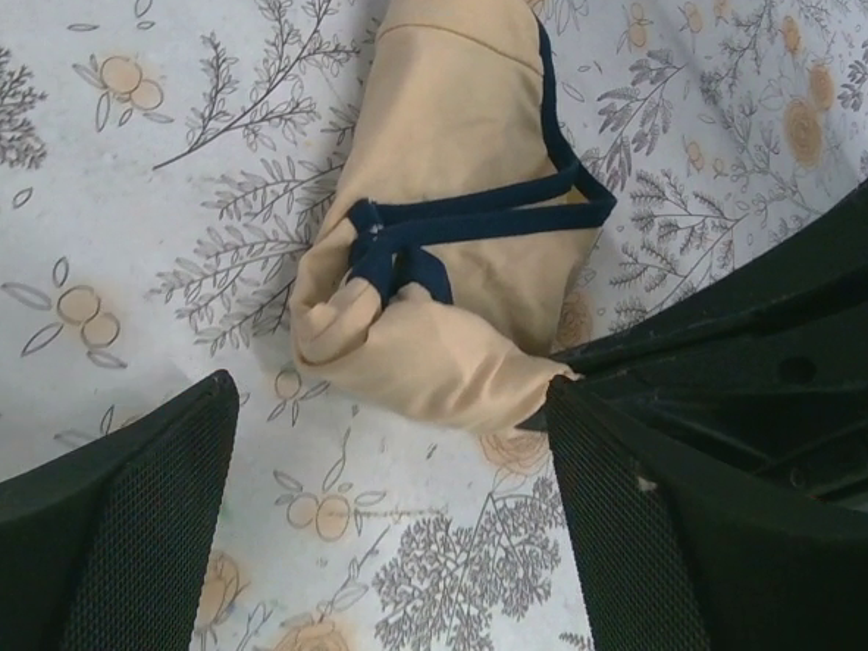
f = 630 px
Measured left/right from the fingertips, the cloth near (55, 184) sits 3 inches left.
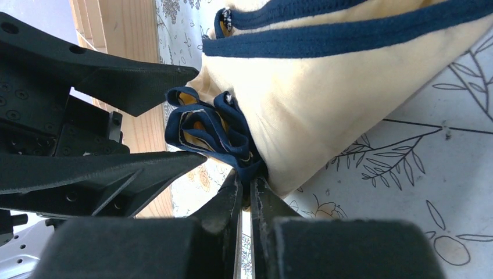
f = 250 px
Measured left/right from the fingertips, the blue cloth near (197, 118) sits 1 inch left.
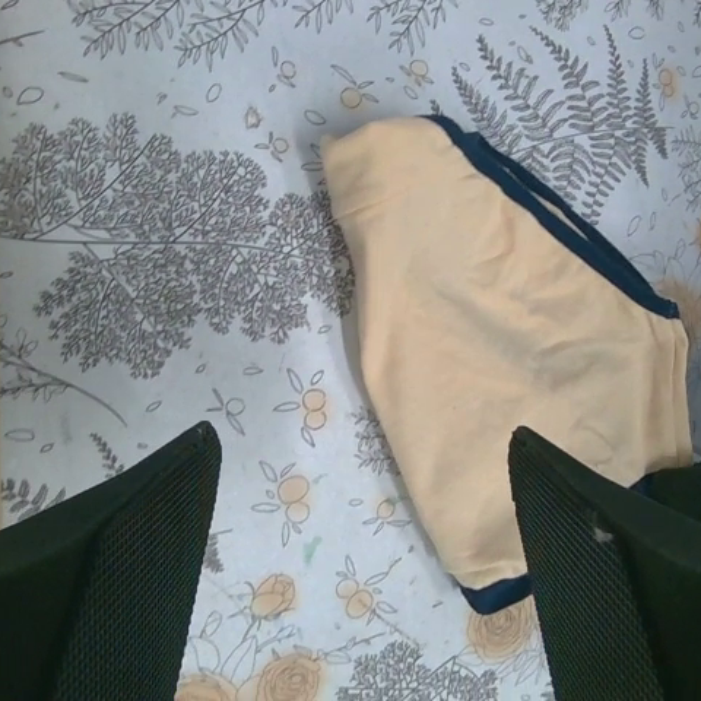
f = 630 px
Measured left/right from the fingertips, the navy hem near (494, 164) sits 2 inches right.
